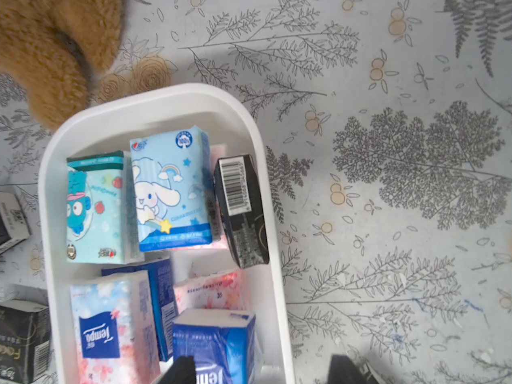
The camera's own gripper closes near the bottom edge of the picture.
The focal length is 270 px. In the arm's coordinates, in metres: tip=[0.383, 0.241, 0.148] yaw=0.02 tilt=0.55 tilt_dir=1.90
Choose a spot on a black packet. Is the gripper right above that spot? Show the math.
Black packet: pixel (237, 188)
Where the gripper would land: (283, 315)
Gap right in the image ≈ -0.027 m
Gap up in the image ≈ 0.070 m
Image right, in the arm's axes = (cos(yaw), sin(yaw)) = (cos(0.02), sin(0.02)) = (1.000, 0.020)
Image up, in the arm's axes = (-sin(yaw), cos(yaw)) = (-0.020, 1.000)
Move = gap right × image right + gap up × image up = -0.027 × (1.000, 0.020) + 0.070 × (-0.020, 1.000) = (-0.028, 0.069) m
New position = tip + move = (0.383, 0.241) + (-0.028, 0.069) = (0.355, 0.310) m
Length of the move = √((-0.028)² + 0.069²) = 0.074 m
Lined up (within 0.02 m)? 0.074 ≥ 0.02, so no
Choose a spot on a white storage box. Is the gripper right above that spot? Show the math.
White storage box: pixel (178, 107)
Where the gripper would land: (283, 315)
Gap right in the image ≈ -0.073 m
Gap up in the image ≈ 0.124 m
Image right, in the arm's axes = (cos(yaw), sin(yaw)) = (cos(0.02), sin(0.02)) = (1.000, 0.020)
Image up, in the arm's axes = (-sin(yaw), cos(yaw)) = (-0.020, 1.000)
Move = gap right × image right + gap up × image up = -0.073 × (1.000, 0.020) + 0.124 × (-0.020, 1.000) = (-0.075, 0.123) m
New position = tip + move = (0.383, 0.241) + (-0.075, 0.123) = (0.308, 0.364) m
Length of the move = √((-0.075)² + 0.123²) = 0.144 m
Lined up (within 0.02 m)? 0.144 ≥ 0.02, so no
